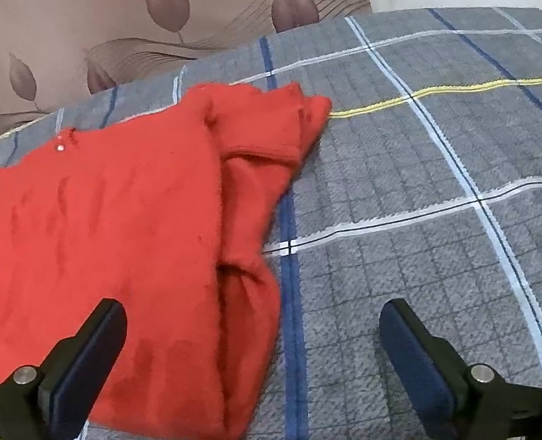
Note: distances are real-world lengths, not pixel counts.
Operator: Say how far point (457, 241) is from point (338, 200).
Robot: Around 6.8 centimetres.
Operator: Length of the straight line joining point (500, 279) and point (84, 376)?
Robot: Around 15.9 centimetres.
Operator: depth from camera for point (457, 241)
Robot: Around 14.5 centimetres.
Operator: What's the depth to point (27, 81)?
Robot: Around 40.7 centimetres.
